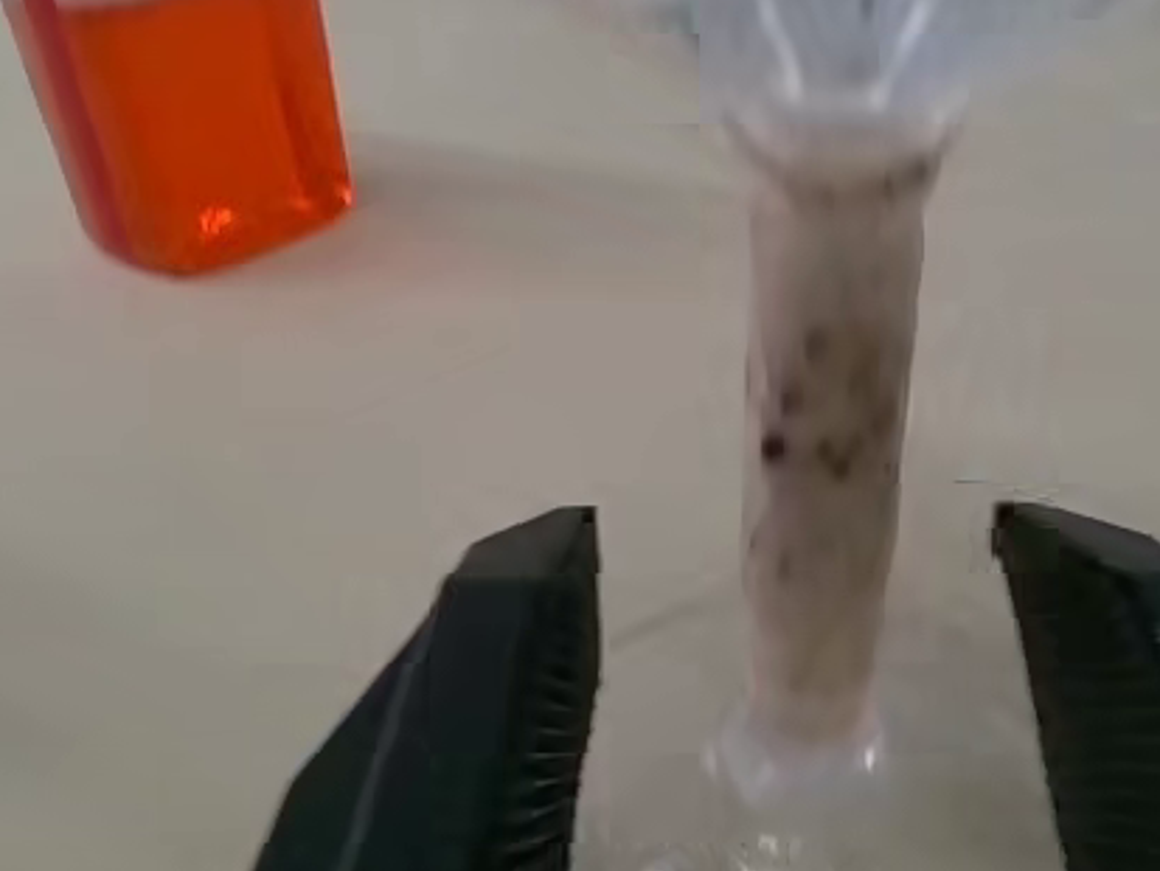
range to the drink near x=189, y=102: 231 millimetres
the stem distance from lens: 78 millimetres
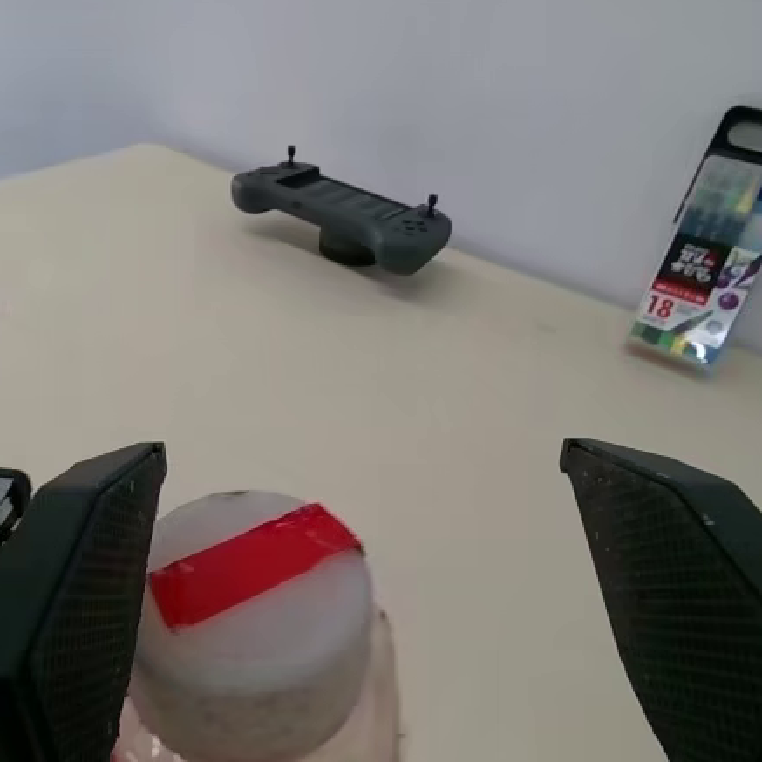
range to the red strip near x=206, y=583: 98 millimetres
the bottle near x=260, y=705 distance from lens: 90 millimetres
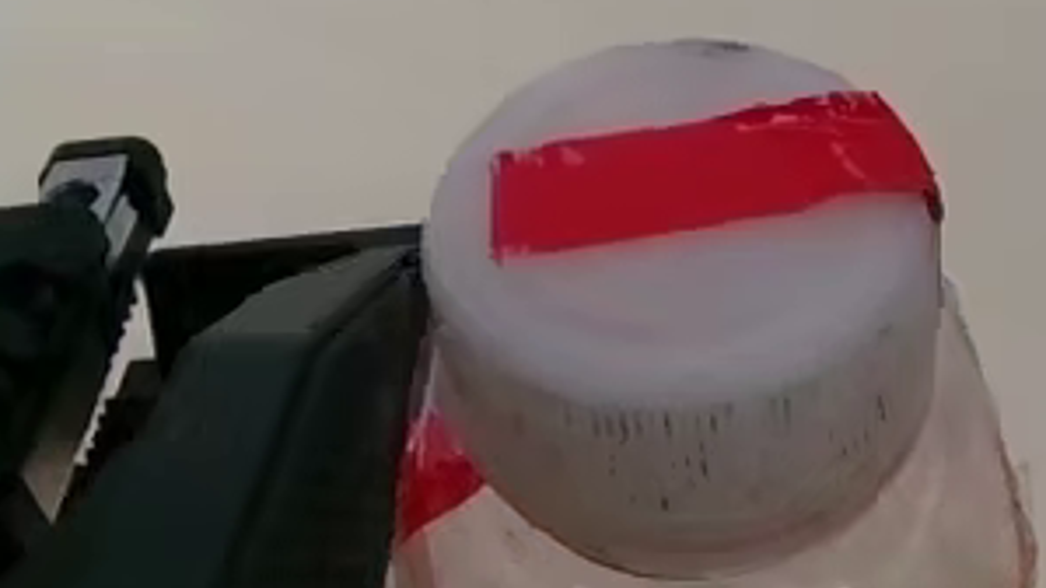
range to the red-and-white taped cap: 100 millimetres
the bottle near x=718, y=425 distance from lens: 92 millimetres
